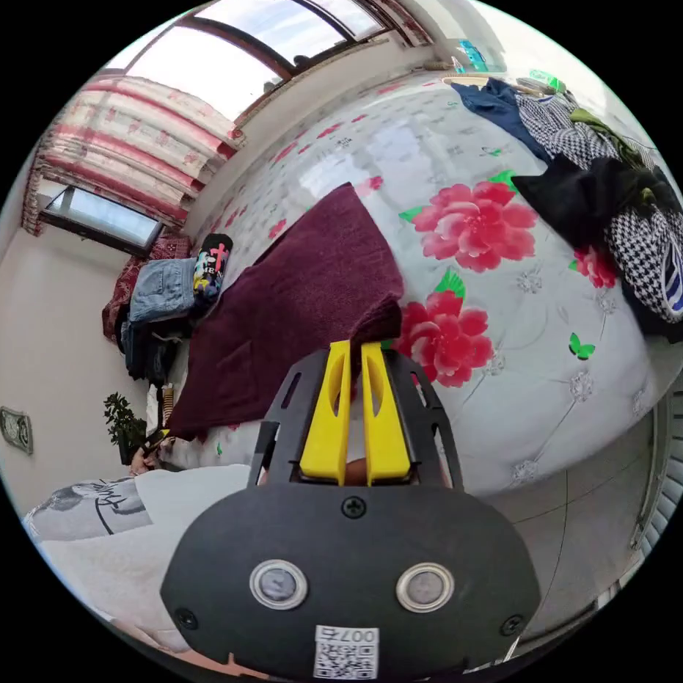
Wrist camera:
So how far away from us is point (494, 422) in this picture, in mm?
216 millimetres
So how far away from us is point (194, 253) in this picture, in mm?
1719 millimetres
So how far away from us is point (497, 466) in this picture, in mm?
196 millimetres
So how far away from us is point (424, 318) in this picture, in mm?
312 millimetres
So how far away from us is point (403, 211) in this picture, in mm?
393 millimetres
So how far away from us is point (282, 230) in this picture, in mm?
666 millimetres
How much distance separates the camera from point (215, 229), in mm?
1443 millimetres
